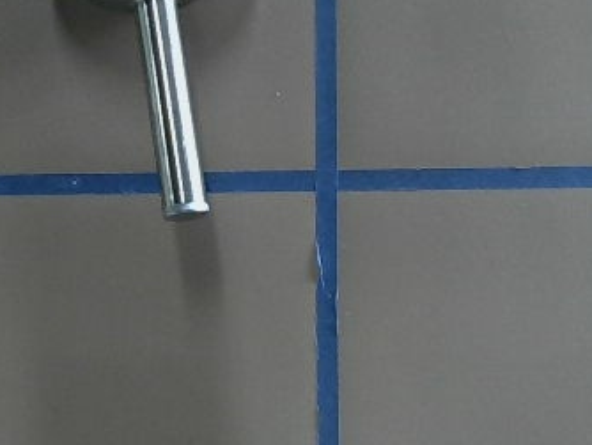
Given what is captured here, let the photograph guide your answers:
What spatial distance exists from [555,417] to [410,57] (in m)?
0.178

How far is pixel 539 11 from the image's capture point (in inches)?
15.09

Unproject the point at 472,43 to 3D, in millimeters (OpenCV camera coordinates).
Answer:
(82, -84, 383)

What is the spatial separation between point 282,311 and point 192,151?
0.093m

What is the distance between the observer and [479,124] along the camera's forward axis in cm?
38.2

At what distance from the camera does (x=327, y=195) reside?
0.382m

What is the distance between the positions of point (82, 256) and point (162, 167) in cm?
7.9

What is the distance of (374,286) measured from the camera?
0.381 meters

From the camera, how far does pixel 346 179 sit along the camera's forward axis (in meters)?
0.383

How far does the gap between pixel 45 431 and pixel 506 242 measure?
23.2 cm

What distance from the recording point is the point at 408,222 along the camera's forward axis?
1.251 feet

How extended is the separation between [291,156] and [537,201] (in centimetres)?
11.5

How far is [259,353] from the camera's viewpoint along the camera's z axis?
0.381 metres

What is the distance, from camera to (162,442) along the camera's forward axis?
0.380 meters

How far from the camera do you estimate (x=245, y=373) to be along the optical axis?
381mm

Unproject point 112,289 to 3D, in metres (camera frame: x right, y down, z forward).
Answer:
(-0.086, 0.032, 0.383)

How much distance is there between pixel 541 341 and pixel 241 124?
170 mm

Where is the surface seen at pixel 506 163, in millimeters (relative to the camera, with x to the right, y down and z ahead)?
(97, -27, 381)
